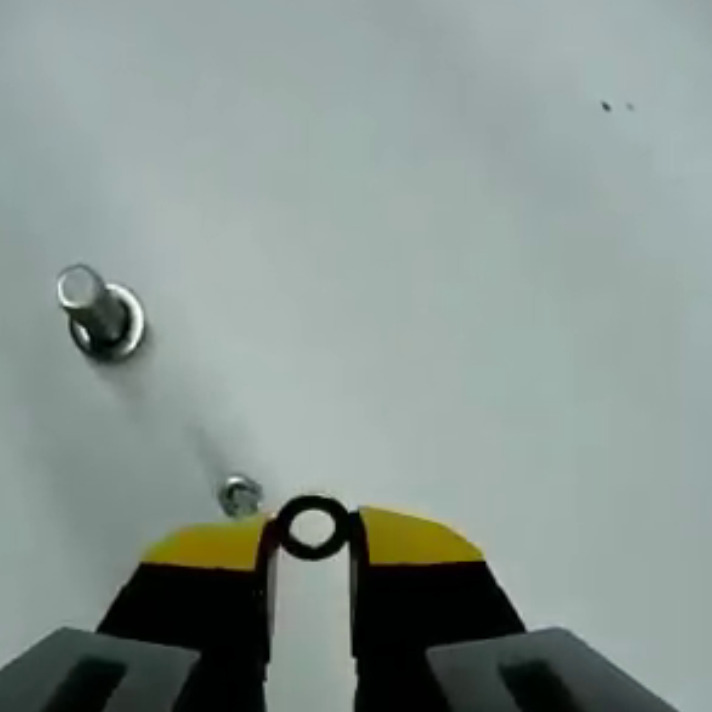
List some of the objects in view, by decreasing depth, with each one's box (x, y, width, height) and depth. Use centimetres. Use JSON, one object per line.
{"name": "metal bolt", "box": [216, 474, 49, 44], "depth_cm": 22.4}
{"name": "metal bolt", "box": [56, 265, 90, 97], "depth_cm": 20.4}

